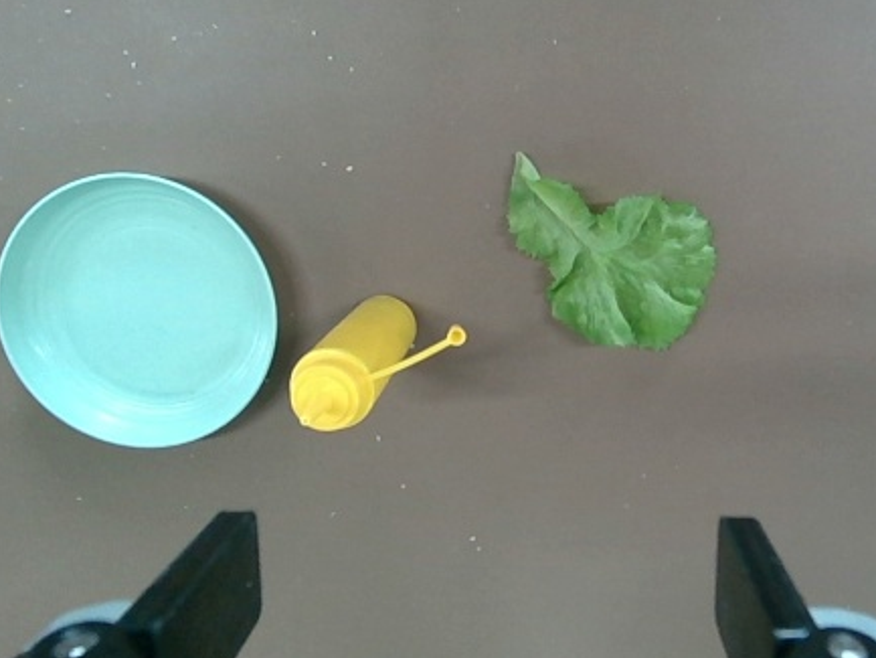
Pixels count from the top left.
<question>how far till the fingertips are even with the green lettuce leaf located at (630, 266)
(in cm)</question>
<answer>In the gripper's forward direction, the gap from the tips to the green lettuce leaf located at (630, 266) measures 39.4 centimetres.</answer>
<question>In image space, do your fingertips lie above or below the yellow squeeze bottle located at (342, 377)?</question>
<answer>The fingertips appear below the yellow squeeze bottle located at (342, 377) in the image.</answer>
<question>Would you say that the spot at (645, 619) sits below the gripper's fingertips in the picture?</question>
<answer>Yes.</answer>
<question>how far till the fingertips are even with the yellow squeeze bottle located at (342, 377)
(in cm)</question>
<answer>In the gripper's forward direction, the gap from the tips to the yellow squeeze bottle located at (342, 377) measures 25.6 centimetres.</answer>
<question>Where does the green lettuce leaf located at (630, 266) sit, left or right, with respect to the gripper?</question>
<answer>Relative to the end effector, the green lettuce leaf located at (630, 266) falls on the right.</answer>
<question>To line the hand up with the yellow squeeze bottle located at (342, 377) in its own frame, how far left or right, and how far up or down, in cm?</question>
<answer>In gripper coordinates, pointing the fingers straight at the yellow squeeze bottle located at (342, 377) calls for a shift of 9.7 centimetres left and 3.8 centimetres down.</answer>
